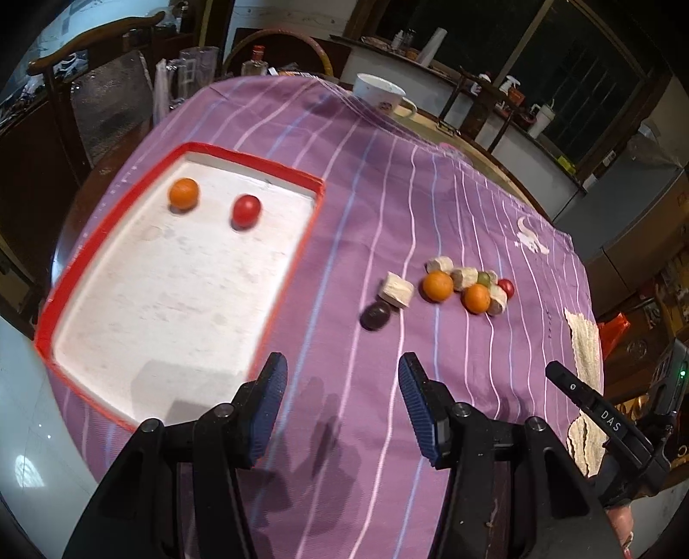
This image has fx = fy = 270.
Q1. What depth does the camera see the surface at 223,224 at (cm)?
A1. 24.9 cm

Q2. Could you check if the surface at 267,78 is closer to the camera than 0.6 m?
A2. Yes

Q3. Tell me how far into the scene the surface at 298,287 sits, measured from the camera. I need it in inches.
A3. 9.5 in

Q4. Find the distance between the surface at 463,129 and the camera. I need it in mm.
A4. 1183 mm

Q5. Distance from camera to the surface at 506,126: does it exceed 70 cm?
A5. Yes

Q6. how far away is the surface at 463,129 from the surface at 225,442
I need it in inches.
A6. 64.2 in

